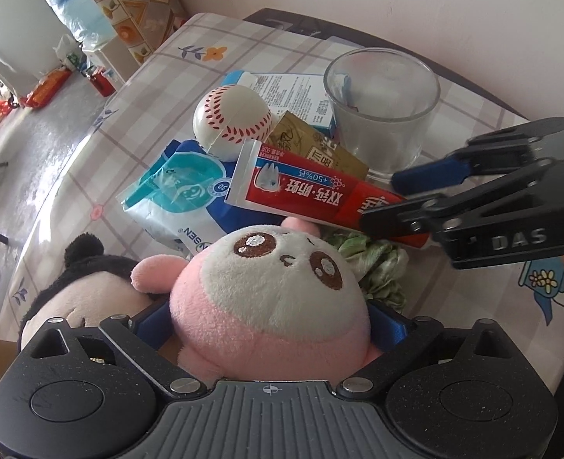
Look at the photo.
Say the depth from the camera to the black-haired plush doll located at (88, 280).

Maybe 5.3 inches.

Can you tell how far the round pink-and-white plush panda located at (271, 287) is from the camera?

Looks like 3.8 inches.

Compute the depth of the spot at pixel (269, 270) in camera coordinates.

Maybe 3.9 inches.

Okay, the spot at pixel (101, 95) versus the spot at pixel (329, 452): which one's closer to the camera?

That would be the spot at pixel (329, 452).

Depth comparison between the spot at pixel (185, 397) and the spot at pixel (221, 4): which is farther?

The spot at pixel (221, 4) is the farther one.

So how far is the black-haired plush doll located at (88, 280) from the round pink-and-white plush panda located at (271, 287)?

approx 4.4 inches

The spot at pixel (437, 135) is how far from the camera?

I'd say 8.4 inches.

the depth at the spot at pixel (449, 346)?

Looks like 3.0 inches.

